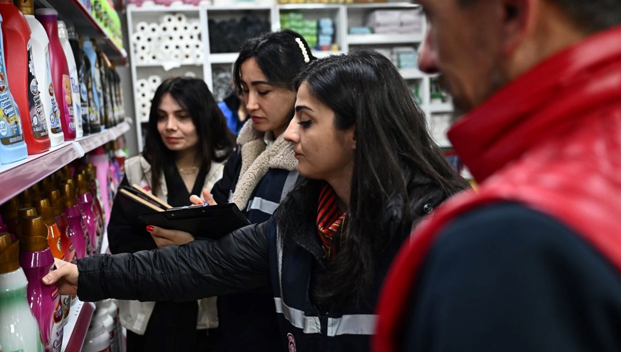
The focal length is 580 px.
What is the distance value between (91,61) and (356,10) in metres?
4.46

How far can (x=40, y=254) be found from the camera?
4.21 ft

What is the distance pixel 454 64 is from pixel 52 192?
1380 mm

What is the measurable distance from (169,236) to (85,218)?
45cm

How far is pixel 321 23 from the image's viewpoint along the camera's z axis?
5.89 metres

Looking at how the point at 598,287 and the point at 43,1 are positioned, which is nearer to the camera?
the point at 598,287

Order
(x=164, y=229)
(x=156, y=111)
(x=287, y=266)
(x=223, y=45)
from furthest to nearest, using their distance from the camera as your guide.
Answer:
(x=223, y=45) > (x=156, y=111) > (x=164, y=229) > (x=287, y=266)

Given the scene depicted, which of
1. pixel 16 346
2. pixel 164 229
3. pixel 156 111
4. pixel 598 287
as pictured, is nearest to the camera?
pixel 598 287

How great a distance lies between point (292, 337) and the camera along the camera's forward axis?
4.67 feet

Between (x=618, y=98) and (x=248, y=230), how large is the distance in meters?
1.28

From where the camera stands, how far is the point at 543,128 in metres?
0.50

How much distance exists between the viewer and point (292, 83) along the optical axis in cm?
176

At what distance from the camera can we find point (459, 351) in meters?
0.47

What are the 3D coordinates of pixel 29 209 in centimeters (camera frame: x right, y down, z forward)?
(-64, 8, 131)

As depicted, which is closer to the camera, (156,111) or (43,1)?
(43,1)

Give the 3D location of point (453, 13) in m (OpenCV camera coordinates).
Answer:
(0.14, -0.16, 0.57)

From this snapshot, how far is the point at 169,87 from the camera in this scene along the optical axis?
2.89 m

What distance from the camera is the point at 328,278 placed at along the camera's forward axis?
135 cm

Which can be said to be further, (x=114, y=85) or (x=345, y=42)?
(x=345, y=42)

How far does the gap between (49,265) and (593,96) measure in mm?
1242

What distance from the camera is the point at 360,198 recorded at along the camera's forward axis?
4.42ft

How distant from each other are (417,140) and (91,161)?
1.98 meters

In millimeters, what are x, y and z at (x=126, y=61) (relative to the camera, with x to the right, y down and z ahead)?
(-1352, -845, 4257)
